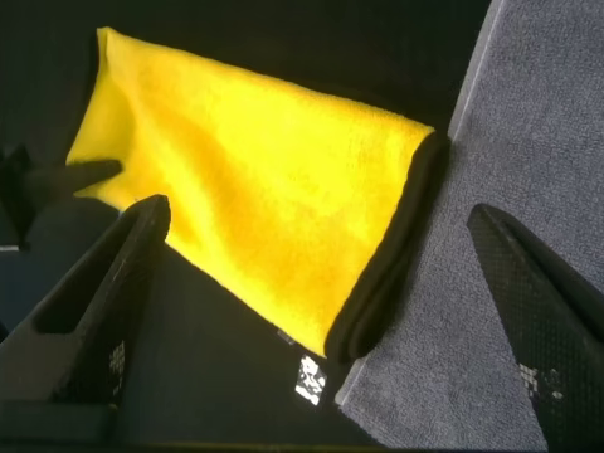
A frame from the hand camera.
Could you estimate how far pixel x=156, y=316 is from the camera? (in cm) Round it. Estimated at 35 centimetres.
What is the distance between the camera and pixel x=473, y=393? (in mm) Roughly 199 millimetres.
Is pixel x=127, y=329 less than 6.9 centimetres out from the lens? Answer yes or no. no
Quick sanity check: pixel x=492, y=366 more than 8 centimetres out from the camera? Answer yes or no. yes
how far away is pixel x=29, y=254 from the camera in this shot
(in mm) Roughly 485 millimetres.
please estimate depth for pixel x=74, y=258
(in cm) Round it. Roughly 42 centimetres.
